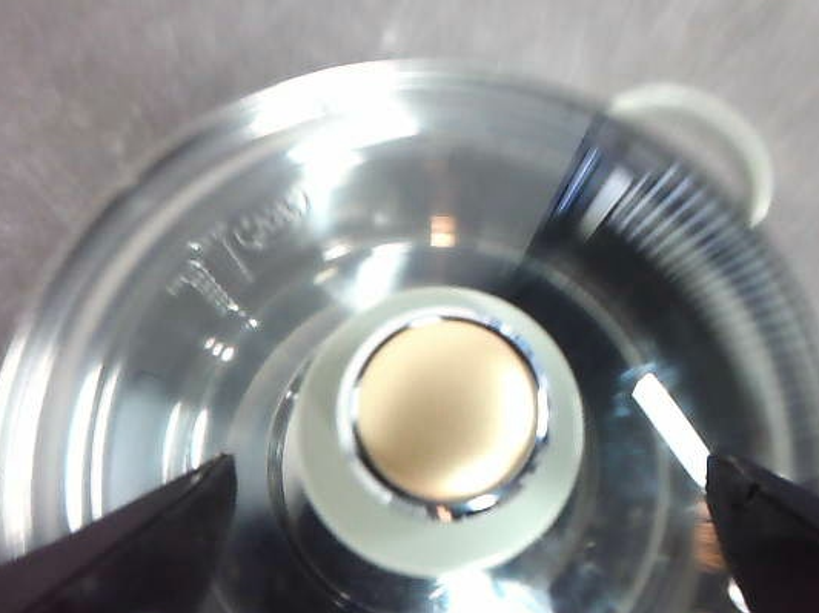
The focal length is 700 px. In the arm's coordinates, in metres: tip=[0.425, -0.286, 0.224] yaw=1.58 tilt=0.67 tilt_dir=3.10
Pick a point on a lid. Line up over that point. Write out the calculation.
Lid: pixel (469, 323)
Spot straight below the gripper: (468, 485)
Gap right in the image ≈ 0.000 m
Gap up in the image ≈ 0.037 m
Image right, in the arm's axes = (cos(yaw), sin(yaw)) = (cos(1.58), sin(1.58)) = (-0.009, 1.000)
Image up, in the arm's axes = (-sin(yaw), cos(yaw)) = (-1.000, -0.009)
Move = gap right · image right + gap up · image up = 0.000 · (-0.009, 1.000) + 0.037 · (-1.000, -0.009) = (-0.037, 0.000) m
Goal = tip + move = (0.425, -0.286) + (-0.037, 0.000) = (0.388, -0.286) m
Distance to move = √((-0.037)² + 0.000²) = 0.037 m
Lined up already (within 0.02 m)? 0.037 ≥ 0.02, so no
